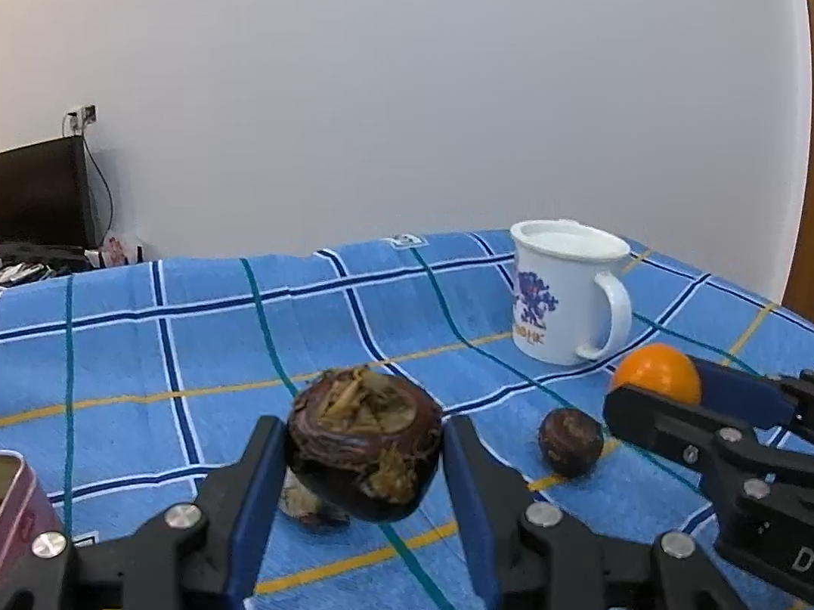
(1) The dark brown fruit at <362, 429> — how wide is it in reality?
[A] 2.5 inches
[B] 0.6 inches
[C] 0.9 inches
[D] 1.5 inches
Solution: D
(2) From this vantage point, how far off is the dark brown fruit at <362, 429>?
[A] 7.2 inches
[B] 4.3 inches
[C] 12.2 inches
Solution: B
